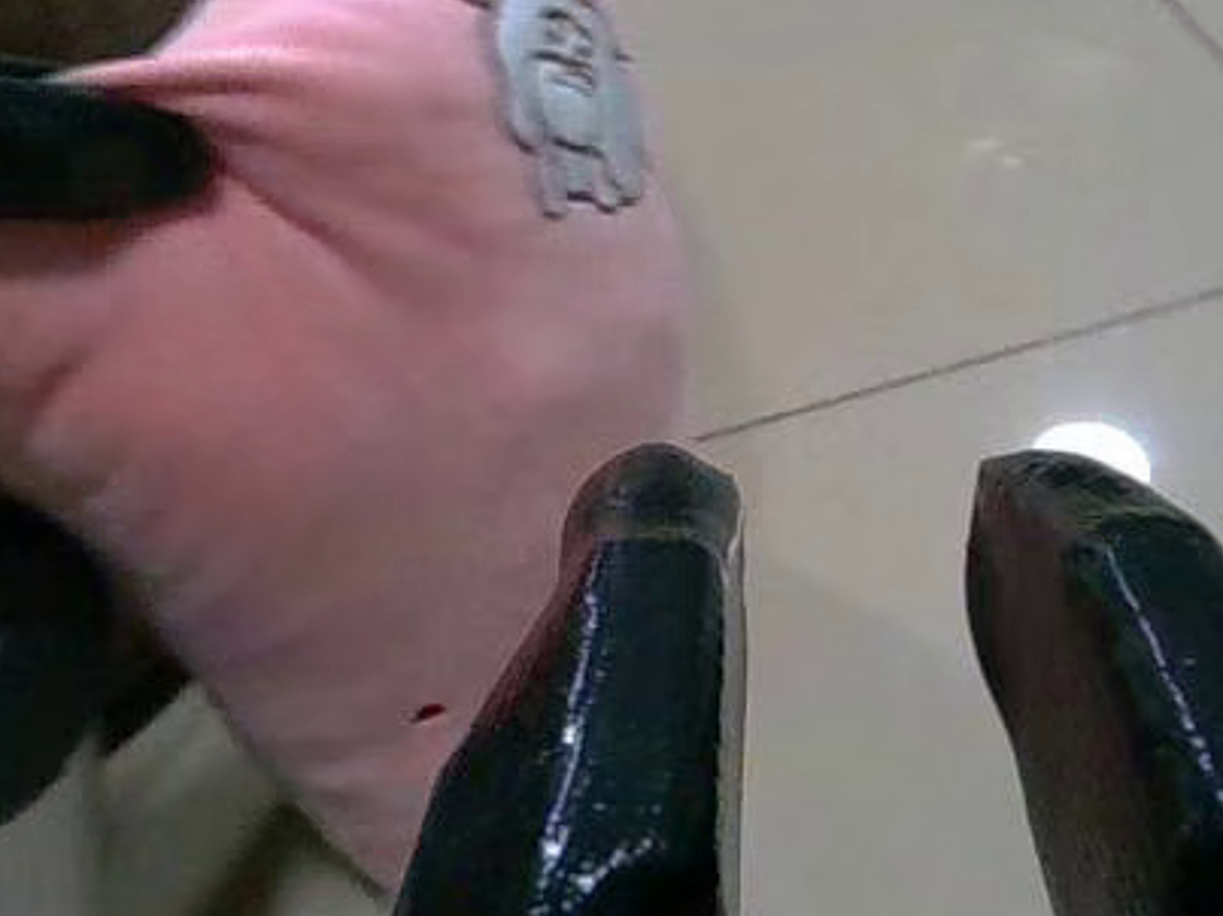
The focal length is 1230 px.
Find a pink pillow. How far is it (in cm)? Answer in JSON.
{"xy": [326, 395], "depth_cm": 32.9}
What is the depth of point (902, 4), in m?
0.861
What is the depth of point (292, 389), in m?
0.322
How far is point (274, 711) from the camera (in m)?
0.380
